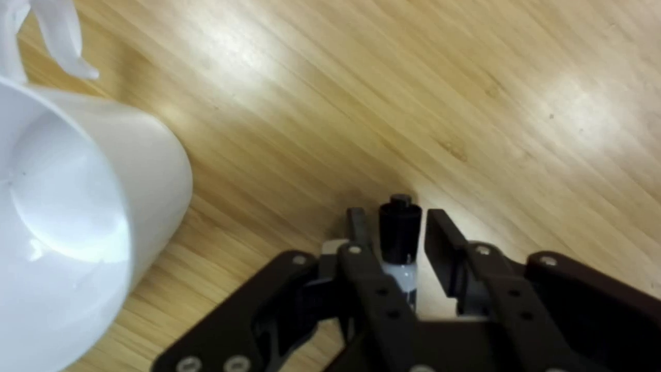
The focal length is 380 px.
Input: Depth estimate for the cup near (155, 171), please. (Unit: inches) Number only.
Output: 4.7
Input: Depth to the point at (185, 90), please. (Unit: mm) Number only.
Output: 157
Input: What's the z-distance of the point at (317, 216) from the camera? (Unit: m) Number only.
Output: 0.175
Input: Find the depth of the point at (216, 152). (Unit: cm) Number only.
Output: 16.3
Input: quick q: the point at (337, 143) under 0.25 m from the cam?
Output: Yes.
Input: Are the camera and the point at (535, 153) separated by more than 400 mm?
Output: No.
